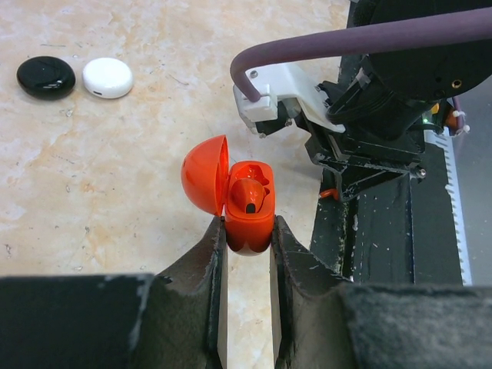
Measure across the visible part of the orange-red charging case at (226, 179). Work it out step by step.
Physical size ≈ 4.7 cm
Edge pixels: (198, 145), (271, 232)
Size in pixels = √((271 - 198)² + (232 - 145)²) = 114 px
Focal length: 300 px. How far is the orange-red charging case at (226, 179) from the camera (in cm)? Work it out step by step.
Depth = focal length × physical size / size in pixels = 300 × 4.7 / 114 = 12.4 cm
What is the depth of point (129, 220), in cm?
25.5
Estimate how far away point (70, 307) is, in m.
0.03
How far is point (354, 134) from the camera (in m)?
0.22
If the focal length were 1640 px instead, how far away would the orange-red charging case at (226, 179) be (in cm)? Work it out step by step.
Depth = focal length × physical size / size in pixels = 1640 × 4.7 / 114 = 67.6 cm
